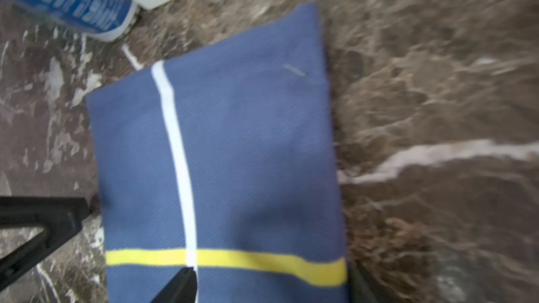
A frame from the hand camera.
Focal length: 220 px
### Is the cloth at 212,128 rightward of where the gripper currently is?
No

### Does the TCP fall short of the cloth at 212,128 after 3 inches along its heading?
No

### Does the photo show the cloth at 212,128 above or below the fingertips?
Above

